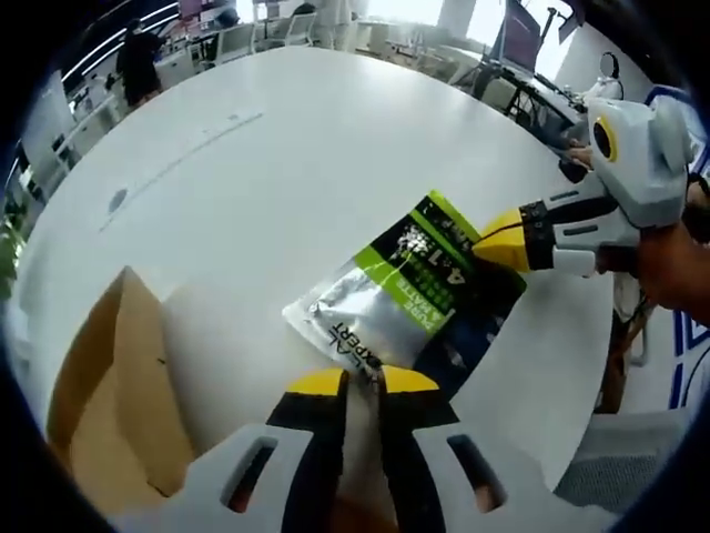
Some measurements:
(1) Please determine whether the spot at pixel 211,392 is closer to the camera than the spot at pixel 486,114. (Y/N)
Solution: Y
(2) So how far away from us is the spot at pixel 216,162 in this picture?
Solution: 0.209 meters
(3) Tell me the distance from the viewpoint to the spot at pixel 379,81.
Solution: 0.366 meters
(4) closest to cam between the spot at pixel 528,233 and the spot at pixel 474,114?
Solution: the spot at pixel 528,233
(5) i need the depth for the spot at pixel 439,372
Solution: 0.136 meters
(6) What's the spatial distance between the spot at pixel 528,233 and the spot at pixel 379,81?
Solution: 0.427 meters
